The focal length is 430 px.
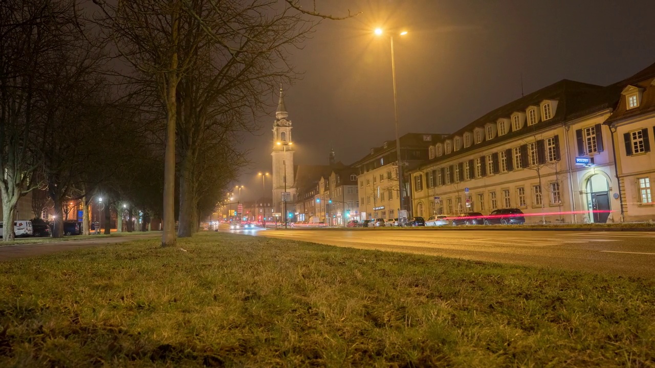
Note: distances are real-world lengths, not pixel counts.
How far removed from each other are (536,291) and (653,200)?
104 feet

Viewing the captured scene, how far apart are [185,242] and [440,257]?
10.8m

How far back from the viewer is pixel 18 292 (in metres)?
4.43

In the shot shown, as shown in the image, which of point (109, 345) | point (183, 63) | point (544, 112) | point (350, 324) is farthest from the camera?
point (544, 112)

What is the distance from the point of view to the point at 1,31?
1298cm

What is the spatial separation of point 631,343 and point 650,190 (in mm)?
33738

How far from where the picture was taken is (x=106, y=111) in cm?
1847

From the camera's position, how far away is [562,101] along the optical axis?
37844 millimetres

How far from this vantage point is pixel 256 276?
5625 millimetres

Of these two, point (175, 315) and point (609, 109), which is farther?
point (609, 109)

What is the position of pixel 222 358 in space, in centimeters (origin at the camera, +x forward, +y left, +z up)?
(262, 64, -105)

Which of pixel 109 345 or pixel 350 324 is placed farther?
pixel 350 324

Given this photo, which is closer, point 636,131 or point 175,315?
point 175,315

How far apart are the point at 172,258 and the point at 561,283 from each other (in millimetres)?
6768

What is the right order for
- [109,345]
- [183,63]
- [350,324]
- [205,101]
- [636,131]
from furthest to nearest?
[636,131]
[205,101]
[183,63]
[350,324]
[109,345]

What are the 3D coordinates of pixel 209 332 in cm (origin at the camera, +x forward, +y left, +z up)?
(300, 82, -103)

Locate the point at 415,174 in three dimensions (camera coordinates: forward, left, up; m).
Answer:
(64.56, -13.10, 1.41)

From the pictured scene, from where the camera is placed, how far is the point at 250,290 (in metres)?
4.58

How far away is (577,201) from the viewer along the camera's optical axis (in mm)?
35281

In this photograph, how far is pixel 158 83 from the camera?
1273cm

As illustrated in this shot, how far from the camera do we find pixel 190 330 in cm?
308

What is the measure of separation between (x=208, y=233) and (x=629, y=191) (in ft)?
103

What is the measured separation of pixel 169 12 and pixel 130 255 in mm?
5294
